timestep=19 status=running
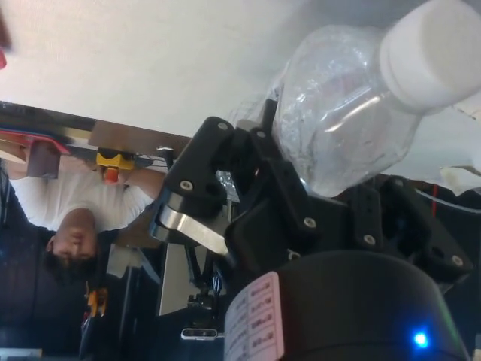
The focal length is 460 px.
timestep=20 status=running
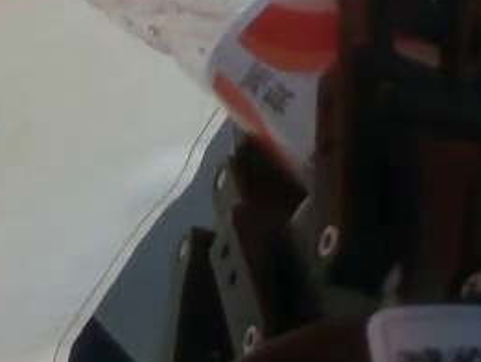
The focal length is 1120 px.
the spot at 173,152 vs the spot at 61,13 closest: The spot at 61,13
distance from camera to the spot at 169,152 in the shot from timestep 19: 109cm
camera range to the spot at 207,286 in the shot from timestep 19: 111cm
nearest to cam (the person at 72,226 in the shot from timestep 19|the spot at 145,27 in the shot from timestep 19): The spot at 145,27 in the shot from timestep 19
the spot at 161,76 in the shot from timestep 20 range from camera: 63cm
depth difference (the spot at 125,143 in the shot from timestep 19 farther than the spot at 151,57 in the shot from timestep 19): 73cm
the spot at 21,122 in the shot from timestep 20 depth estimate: 55cm
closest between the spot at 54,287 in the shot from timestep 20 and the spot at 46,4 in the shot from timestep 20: The spot at 46,4 in the shot from timestep 20
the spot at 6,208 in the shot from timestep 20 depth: 60cm
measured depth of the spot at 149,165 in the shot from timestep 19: 173cm
